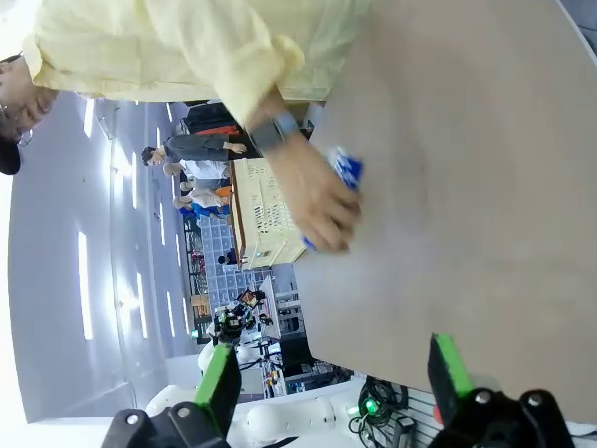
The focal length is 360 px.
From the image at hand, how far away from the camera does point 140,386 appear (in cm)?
453.9

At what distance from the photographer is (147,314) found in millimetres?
5235

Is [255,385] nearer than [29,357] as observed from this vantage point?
No

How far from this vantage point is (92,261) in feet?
12.11

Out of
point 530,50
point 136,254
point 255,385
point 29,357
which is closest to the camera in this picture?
point 530,50

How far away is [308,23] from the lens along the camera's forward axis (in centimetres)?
62.4

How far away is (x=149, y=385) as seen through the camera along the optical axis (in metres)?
4.90

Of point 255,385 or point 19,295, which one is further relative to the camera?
point 255,385

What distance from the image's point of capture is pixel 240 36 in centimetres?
44.5

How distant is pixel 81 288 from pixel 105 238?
1.09 meters

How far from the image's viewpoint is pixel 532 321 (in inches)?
11.46

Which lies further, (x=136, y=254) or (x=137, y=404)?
(x=136, y=254)

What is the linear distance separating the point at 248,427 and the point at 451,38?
1.07 metres

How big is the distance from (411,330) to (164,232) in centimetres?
578.2

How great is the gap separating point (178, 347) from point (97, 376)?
2.39m

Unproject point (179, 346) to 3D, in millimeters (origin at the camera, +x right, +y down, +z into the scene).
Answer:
(-2005, 2048, 5594)

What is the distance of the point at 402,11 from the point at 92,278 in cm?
412.8

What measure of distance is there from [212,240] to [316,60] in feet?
17.85

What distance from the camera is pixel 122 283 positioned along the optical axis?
15.048 feet

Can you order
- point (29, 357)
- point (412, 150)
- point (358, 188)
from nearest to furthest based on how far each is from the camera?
point (412, 150)
point (358, 188)
point (29, 357)

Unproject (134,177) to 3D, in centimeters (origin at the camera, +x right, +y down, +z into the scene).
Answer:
(-269.8, -77.4, 549.0)

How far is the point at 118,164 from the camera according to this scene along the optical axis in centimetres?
485.3

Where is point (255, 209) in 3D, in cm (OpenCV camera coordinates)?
(-11.5, -3.9, 95.5)
